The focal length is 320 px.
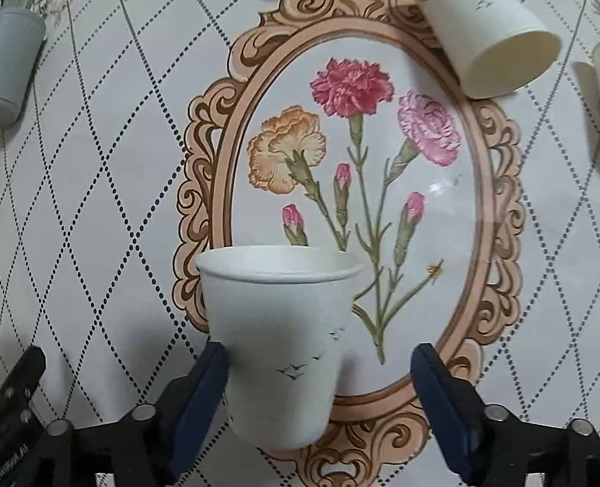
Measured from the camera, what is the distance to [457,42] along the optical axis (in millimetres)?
132

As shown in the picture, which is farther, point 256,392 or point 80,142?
point 80,142

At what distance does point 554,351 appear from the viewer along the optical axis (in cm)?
16.1

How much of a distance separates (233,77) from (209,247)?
0.108m

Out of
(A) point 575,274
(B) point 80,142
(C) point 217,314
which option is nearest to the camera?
(C) point 217,314

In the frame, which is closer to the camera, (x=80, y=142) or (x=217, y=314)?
(x=217, y=314)

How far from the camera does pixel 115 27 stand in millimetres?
192

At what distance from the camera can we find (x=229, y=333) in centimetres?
11.3

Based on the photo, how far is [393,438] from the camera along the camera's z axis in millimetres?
169

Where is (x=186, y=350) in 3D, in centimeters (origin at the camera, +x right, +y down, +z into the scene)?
(-7.0, 6.4, 18.1)

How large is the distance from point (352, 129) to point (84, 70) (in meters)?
0.226

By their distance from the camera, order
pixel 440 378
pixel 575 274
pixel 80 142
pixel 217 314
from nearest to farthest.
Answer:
pixel 440 378 → pixel 217 314 → pixel 575 274 → pixel 80 142

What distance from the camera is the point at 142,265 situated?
18.5cm

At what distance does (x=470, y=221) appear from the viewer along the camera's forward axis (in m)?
0.169

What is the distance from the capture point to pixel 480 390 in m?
0.165

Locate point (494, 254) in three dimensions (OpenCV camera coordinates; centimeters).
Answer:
(11.5, 0.5, 16.6)

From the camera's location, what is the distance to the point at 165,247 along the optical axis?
0.601ft

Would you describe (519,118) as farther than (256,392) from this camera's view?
Yes

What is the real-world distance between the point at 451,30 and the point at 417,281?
145mm

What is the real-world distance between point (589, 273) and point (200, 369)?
248mm

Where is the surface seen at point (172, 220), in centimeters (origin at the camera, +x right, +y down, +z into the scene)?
(-7.7, -1.5, 18.3)

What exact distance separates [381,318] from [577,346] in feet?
0.524

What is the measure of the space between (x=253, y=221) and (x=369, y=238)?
0.065 metres
